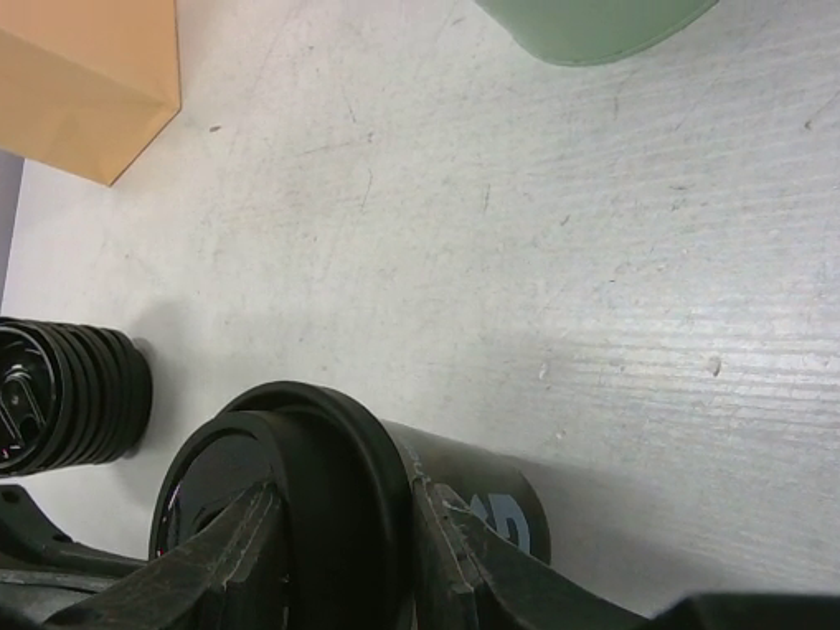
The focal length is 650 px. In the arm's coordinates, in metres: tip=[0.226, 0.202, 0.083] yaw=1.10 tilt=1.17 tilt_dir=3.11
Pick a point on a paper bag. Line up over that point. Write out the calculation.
Paper bag: pixel (66, 83)
Going straight down, the gripper lands at: (341, 475)
Gap right in the image ≈ -0.292 m
Gap up in the image ≈ 0.244 m
Image right, in the arm's axes = (cos(yaw), sin(yaw)) = (cos(1.10), sin(1.10)) = (0.454, 0.891)
Image up, in the arm's axes = (-sin(yaw), cos(yaw)) = (-0.891, 0.454)
Move = gap right × image right + gap up × image up = -0.292 × (0.454, 0.891) + 0.244 × (-0.891, 0.454) = (-0.350, -0.149) m
Target = tip + move = (0.226, 0.202) + (-0.350, -0.149) = (-0.124, 0.053) m
Distance to move = √((-0.350)² + (-0.149)²) = 0.380 m
Lined up before moving (within 0.02 m)? 0.380 ≥ 0.02, so no
